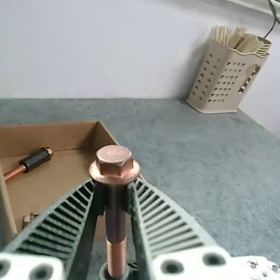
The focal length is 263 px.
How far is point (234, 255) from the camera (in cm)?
32.1
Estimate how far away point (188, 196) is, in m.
0.383
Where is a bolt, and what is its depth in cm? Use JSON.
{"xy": [115, 169], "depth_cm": 10.6}
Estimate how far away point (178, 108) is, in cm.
63.3
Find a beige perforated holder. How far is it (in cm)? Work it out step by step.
Position in the image: (231, 70)
Opposite edges: (213, 113), (237, 51)
Size in the image = √((237 - 213)² + (113 - 51)²) = 66 px
Actual size ≈ 15.6 cm
Distance from the camera = focal length × actual size / size in the image = 263 × 15.6 / 66 = 62.2 cm
